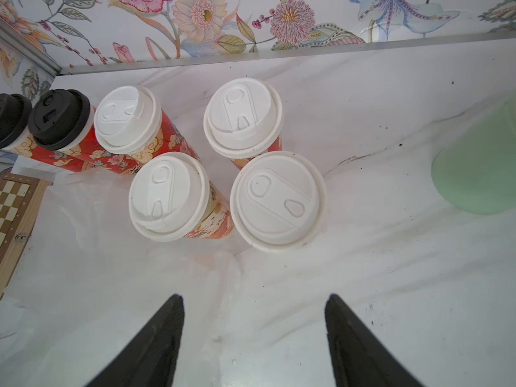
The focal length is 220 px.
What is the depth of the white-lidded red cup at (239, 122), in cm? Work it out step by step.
True size ≈ 8.6 cm
Edge pixels: (207, 138), (281, 103)
Apparent size = √((281 − 207)² + (138 − 103)²) = 82 px
Depth = focal length × true size / apparent size = 220 × 8.6 / 82 = 23.1 cm
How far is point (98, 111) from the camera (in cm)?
27.3
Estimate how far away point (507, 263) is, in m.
0.276
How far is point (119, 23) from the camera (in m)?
0.509
